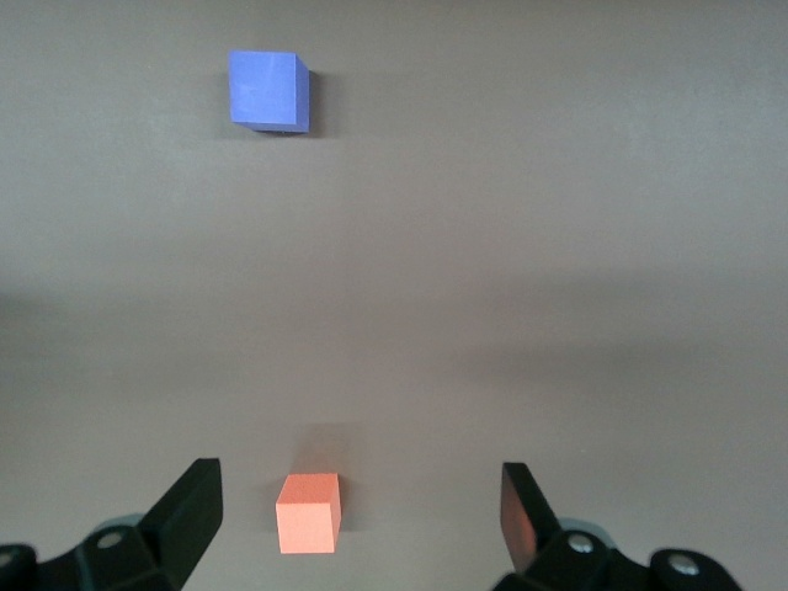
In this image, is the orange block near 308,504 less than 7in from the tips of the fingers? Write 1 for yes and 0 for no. 0
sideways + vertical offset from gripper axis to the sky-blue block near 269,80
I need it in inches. left 3.9in; up 8.6in
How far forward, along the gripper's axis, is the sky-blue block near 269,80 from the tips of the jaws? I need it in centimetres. 28.0cm
